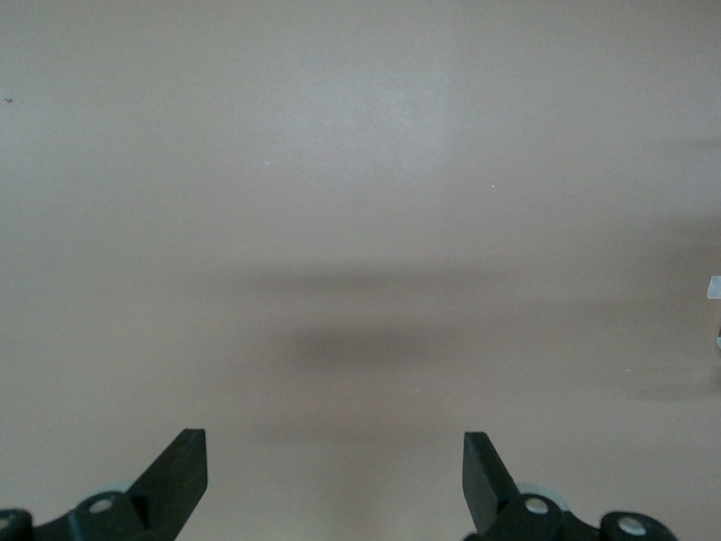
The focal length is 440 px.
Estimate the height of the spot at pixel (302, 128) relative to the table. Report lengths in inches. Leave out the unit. 0.0
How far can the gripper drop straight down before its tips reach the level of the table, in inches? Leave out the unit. 15.3
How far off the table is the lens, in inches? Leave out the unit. 21.1
